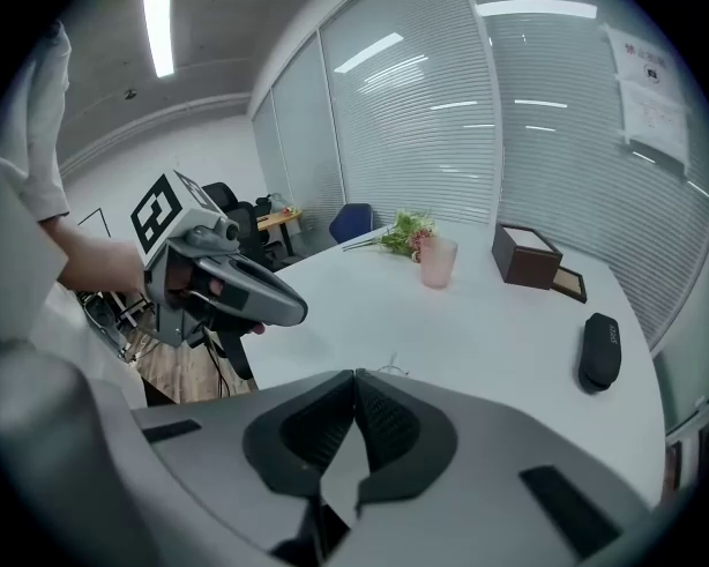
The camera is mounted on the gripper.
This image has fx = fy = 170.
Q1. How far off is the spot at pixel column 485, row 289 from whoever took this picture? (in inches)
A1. 13.5 in.

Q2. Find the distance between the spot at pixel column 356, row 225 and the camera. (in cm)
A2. 124.4 cm.

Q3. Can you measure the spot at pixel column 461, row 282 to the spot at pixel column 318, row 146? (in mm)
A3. 1665 mm.

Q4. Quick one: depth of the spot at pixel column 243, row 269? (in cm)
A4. 17.0 cm.

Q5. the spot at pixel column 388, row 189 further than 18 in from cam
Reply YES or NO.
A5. YES.

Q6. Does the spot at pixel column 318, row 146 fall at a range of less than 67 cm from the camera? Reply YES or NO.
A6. NO.

